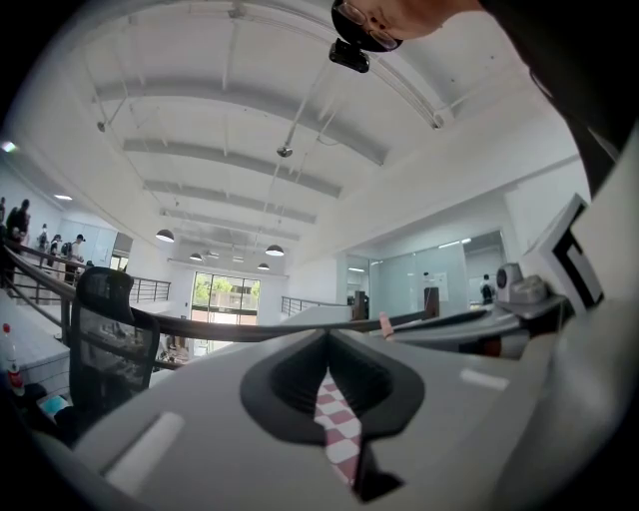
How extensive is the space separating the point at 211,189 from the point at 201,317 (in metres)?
4.98

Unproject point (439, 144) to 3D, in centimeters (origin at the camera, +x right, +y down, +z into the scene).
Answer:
(171.3, -163.0, 158.1)

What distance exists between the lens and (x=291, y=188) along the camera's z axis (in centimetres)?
352.7

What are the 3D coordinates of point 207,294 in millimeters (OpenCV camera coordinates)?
(-4727, 1640, 5171)

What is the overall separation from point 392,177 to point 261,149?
2.56 meters

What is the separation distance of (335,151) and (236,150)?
200.9 centimetres

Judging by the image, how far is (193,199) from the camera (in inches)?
134.85

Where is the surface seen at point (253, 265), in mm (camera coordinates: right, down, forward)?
(-2795, 446, 5702)

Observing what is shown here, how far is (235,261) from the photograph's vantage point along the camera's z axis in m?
5.51

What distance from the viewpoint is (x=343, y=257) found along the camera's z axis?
4.08m

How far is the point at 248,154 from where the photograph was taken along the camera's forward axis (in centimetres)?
258.0

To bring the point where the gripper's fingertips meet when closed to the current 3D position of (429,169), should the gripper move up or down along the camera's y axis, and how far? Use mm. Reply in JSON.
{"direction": "up", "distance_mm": 1296}

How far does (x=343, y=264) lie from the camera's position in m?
4.04

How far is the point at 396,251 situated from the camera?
3905 millimetres

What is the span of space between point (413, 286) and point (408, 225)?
2.23 m

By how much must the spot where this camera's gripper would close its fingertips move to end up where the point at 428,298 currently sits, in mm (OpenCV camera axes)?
(1273, 482, 1464)

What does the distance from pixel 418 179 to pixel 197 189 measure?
16.836 ft

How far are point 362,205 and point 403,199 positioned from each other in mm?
998

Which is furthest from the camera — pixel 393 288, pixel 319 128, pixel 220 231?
pixel 220 231

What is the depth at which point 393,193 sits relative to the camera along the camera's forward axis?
2.33 metres

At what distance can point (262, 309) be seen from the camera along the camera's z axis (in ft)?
17.75

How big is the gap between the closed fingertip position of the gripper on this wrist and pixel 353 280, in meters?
4.72

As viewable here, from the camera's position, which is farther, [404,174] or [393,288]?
[393,288]

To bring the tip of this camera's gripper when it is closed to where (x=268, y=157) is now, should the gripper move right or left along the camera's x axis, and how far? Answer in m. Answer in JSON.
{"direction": "left", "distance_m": 1.145}

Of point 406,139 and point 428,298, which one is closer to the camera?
point 428,298

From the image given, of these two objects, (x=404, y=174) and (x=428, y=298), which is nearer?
(x=428, y=298)

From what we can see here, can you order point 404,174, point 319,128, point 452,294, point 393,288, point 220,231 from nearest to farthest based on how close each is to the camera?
point 319,128 → point 404,174 → point 452,294 → point 393,288 → point 220,231
